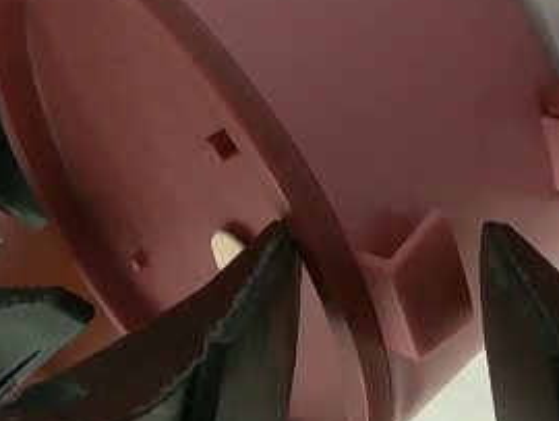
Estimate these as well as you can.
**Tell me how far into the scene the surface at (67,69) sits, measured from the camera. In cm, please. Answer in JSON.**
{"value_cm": 22.3}

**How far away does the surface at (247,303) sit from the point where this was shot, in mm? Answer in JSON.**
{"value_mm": 105}

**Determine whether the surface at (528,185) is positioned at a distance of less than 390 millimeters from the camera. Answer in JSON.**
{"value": true}

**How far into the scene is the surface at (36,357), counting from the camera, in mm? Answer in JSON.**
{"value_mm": 236}

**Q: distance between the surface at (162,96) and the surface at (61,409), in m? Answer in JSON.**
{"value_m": 0.130}

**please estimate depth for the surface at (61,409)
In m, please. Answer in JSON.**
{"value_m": 0.072}

